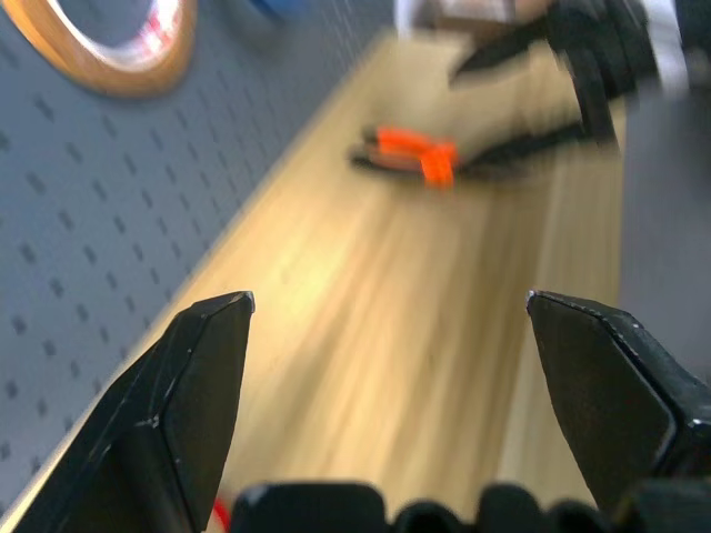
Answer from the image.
Please compute the straight-line distance between pixel (691, 386) and pixel (23, 345). In cm, please.
About 25.7 cm apart.
Compared with pixel (671, 426), is pixel (23, 345) farther from the camera? Yes or no?
Yes
For pixel (326, 205) and pixel (557, 348), whose distance to the camera is larger?
It would be pixel (326, 205).
Under 20 cm from the camera, pixel (320, 218)? Yes or no?
No
Tell me the distance from the camera to pixel (691, 386). In cm, please.
6.4 cm, roughly.
How far is pixel (371, 378) from where the picture was taken, in cm?
The camera is 27.0 cm from pixel (371, 378).
